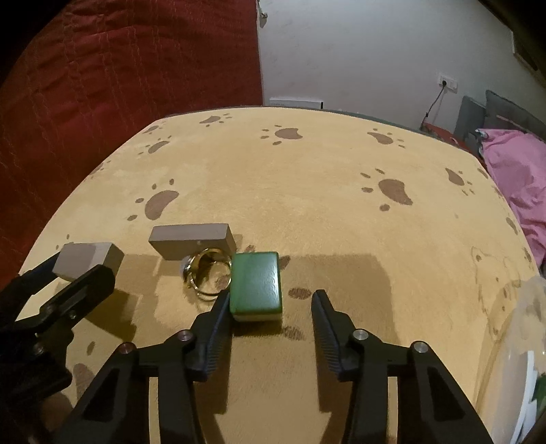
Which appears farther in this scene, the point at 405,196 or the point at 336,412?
the point at 405,196

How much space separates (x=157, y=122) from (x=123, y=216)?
1.200 feet

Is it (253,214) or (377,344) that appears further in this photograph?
(253,214)

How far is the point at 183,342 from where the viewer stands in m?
0.071

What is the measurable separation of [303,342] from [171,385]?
8.1cm

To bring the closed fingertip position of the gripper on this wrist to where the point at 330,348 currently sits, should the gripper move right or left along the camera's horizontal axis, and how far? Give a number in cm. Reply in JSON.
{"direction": "right", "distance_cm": 2.2}

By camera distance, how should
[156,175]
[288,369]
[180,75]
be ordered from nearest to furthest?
[288,369]
[156,175]
[180,75]

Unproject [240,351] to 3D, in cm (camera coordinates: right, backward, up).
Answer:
(-2.0, -11.0, -6.4)

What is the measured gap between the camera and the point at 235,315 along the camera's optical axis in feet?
0.356

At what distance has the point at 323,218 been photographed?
0.557 ft

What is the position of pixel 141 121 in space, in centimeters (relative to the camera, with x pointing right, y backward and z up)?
(-34.3, -39.9, 30.8)

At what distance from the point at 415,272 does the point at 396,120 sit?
161.2cm

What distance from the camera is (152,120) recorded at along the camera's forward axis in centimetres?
43.7

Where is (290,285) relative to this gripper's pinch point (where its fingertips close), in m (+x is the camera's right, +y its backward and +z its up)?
(0.009, -0.006, 0.008)

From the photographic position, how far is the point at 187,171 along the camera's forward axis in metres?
0.229

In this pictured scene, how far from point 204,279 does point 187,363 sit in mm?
81

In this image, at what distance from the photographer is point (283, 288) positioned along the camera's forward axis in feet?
0.441

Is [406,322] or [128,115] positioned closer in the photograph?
[406,322]

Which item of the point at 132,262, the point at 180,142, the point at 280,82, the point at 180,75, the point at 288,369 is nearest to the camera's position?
the point at 288,369

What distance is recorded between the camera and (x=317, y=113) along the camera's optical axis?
0.332 m

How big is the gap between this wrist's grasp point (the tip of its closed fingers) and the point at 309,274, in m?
0.029

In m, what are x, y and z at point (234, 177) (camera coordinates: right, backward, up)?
(-0.041, -0.212, 0.066)

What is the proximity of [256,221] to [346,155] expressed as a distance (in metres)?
0.150

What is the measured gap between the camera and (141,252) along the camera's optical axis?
15.7 centimetres

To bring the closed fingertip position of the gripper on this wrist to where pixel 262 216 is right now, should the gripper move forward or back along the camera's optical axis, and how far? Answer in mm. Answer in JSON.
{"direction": "forward", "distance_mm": 45}

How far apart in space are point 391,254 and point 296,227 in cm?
7.9

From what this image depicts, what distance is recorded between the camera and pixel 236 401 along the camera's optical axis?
0.091 m
